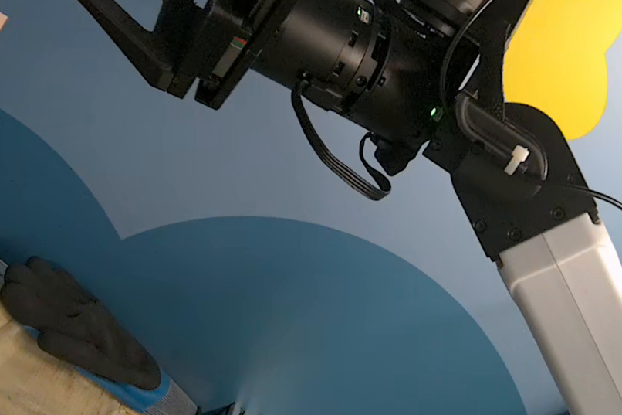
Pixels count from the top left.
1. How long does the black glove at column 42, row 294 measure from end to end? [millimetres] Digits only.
173
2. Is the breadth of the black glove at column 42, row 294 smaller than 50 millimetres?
no
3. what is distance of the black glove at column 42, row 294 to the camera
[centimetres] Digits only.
50.9
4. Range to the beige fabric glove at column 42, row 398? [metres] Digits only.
0.480
